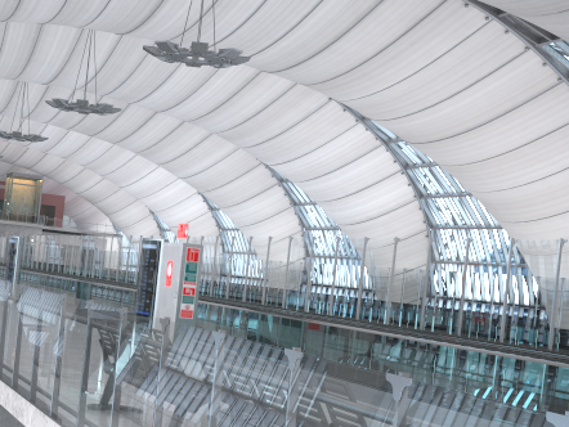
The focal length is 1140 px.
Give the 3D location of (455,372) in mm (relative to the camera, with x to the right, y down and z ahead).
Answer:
(1834, 1731, 12657)

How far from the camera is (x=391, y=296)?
17.3 meters

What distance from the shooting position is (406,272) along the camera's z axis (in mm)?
16966

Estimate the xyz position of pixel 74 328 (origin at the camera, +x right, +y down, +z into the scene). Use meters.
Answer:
(-1.70, 0.93, 9.11)

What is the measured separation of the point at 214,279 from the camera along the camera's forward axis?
24319 mm

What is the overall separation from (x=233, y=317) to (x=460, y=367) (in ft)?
22.4

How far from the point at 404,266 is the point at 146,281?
4.73 meters

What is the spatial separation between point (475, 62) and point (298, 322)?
35.7 m

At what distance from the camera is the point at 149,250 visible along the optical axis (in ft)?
63.6

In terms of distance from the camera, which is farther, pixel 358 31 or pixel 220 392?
pixel 358 31

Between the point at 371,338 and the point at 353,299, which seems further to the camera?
the point at 353,299

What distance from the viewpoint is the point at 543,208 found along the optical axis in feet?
185

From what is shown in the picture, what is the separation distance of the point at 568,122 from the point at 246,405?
48658 millimetres

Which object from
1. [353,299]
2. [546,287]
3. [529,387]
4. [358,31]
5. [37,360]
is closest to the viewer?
[37,360]

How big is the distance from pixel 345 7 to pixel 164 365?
42175 millimetres

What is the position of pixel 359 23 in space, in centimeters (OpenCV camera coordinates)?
(308, -792, 4877)

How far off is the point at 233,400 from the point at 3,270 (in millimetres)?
35804

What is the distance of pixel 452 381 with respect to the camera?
12679mm

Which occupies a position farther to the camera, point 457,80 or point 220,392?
point 457,80

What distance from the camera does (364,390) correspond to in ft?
14.8

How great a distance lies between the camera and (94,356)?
8.40 meters

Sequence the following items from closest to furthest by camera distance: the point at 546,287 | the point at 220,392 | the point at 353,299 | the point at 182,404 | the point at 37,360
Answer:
the point at 220,392, the point at 182,404, the point at 37,360, the point at 546,287, the point at 353,299

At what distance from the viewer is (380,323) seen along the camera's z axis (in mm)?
17472
